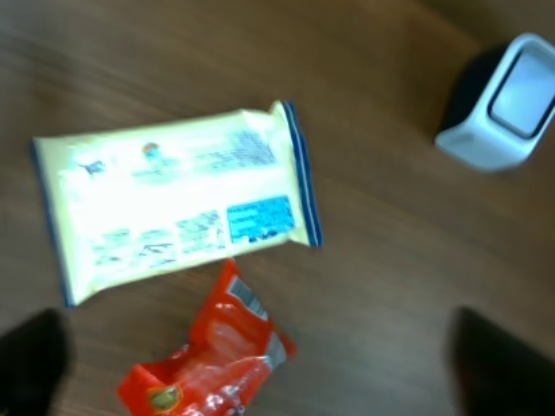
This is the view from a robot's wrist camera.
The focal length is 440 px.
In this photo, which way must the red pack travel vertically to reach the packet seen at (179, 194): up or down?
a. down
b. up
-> b
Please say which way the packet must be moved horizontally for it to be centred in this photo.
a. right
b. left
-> a
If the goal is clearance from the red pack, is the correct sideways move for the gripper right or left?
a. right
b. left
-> a
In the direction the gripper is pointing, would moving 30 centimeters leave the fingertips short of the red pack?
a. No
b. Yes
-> a
